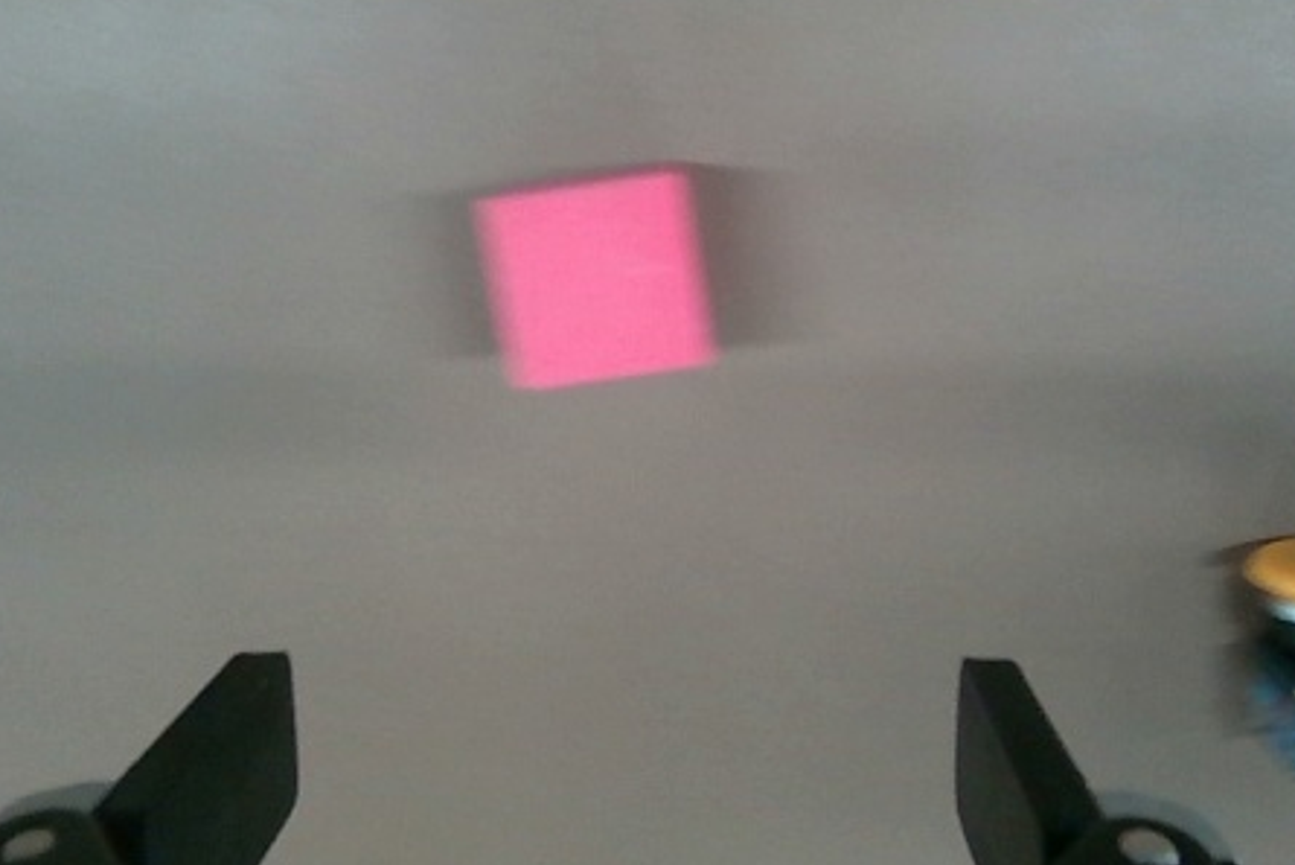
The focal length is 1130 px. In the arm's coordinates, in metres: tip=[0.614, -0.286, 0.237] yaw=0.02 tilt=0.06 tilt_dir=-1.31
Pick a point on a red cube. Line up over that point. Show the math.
Red cube: pixel (598, 272)
Going straight down, the gripper lands at: (656, 369)
Gap right in the picture ≈ -0.015 m
Gap up in the picture ≈ 0.043 m
Picture right, in the arm's axes = (cos(yaw), sin(yaw)) = (cos(0.02), sin(0.02)) = (1.000, 0.020)
Picture up, in the arm's axes = (-sin(yaw), cos(yaw)) = (-0.020, 1.000)
Move = gap right * picture right + gap up * picture up = -0.015 * (1.000, 0.020) + 0.043 * (-0.020, 1.000) = (-0.016, 0.043) m
New position = tip + move = (0.614, -0.286) + (-0.016, 0.043) = (0.598, -0.243) m
Distance to move = sqrt((-0.016)^2 + 0.043^2) = 0.046 m
Lined up before moving (within 0.02 m)? 0.046 >= 0.02, so no
